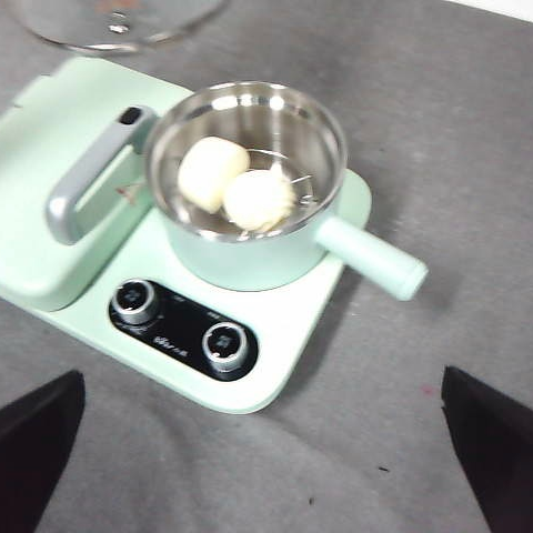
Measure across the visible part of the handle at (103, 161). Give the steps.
Actual size ≈ 13.3 cm
Edges: (52, 234), (141, 107)
Size in the image = sqrt((141 - 52)^2 + (234 - 107)^2) = 155 px
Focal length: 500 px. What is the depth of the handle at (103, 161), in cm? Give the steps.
Distance = focal length * actual size / size in the image = 500 * 13.3 / 155 = 42.9 cm
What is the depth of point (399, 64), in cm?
63.5
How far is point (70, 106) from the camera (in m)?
0.491
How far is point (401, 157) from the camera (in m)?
0.561
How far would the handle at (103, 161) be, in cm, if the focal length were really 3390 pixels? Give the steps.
Distance = focal length * actual size / size in the image = 3390 * 13.3 / 155 = 290.9 cm
